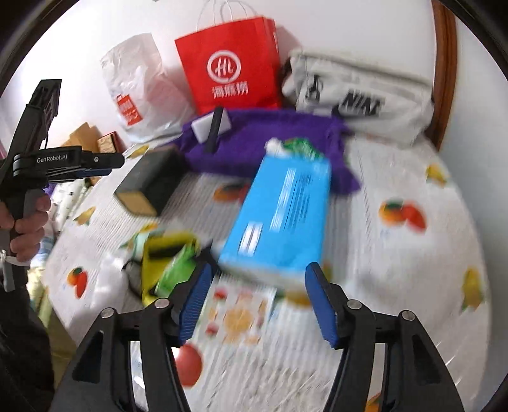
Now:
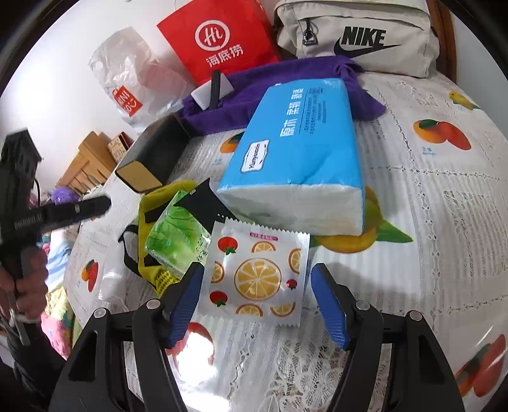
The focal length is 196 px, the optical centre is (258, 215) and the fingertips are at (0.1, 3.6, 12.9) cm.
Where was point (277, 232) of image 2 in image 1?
[254, 287]
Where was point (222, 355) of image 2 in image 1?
[208, 369]
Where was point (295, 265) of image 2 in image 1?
[262, 313]
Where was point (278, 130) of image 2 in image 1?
[270, 218]
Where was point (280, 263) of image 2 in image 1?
[255, 312]
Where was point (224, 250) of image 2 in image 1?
[218, 297]
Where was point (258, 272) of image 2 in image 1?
[241, 316]
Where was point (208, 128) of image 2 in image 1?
[204, 169]
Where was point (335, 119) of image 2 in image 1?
[313, 217]
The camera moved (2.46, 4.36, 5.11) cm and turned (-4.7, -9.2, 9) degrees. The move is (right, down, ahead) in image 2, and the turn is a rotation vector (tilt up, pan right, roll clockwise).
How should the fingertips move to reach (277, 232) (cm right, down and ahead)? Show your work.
Same point in image 1: (254, 287)
Lens distortion: too large to triangulate
Depth by eye: about 13.0 cm
Right of the camera = (x - centre x) * depth / focal length = (277 - 258) * 13.0 / 196 = 1.3 cm
Down from the camera = (y - centre y) * depth / focal length = (232 - 215) * 13.0 / 196 = 1.1 cm
From the fingertips = (right, down, depth) - fingertips = (1.3, 1.1, 13.0) - (0.1, 3.6, 12.9) = (1.2, -2.5, 0.1) cm
Is that point where the fingertips would close? no
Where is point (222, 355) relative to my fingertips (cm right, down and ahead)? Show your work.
Same point in image 1: (208, 369)
Lens distortion: noticeable, but triangulation still works here
With the camera's turn undone = (208, 369) rotated by (4.7, 9.2, -9) degrees = (264, 345)
Parallax in x = 264 - 222 = 42 px
Pixels from centre = 264 - 258 = 6 px
Depth = (focal length * move right - pixels from centre * move ahead) / parallax = (196 * 2.46 - 6 * 5.11) / 42 = (482.16 - 30.66) / 42 = 451.5 / 42 = 10.8 cm
Right of the camera: about -2.5 cm
Down from the camera: about 9.7 cm
From the fingertips = (right, down, depth) - fingertips = (-2.5, 9.7, 10.8) - (0.1, 3.6, 12.9) = (-2.6, 6.1, -2.1) cm
Is that point where the fingertips would close? no
